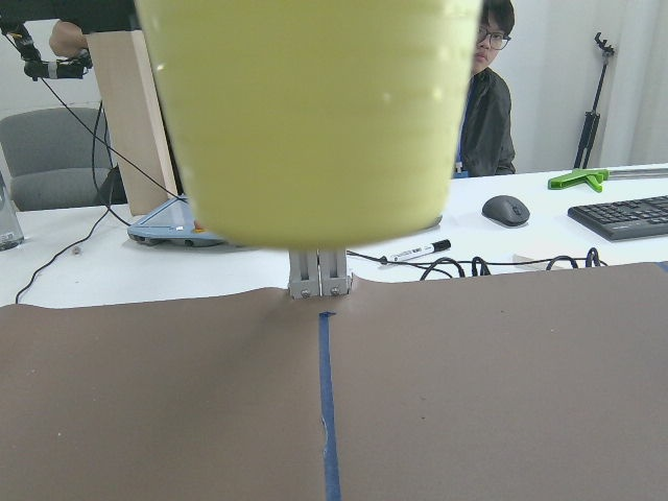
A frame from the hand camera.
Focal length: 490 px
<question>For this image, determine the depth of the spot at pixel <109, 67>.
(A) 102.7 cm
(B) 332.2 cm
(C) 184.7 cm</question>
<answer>A</answer>
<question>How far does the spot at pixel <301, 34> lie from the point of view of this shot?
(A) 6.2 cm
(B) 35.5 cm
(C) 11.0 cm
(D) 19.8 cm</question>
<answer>D</answer>
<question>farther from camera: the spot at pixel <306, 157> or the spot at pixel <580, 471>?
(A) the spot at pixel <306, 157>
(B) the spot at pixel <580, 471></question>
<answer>B</answer>
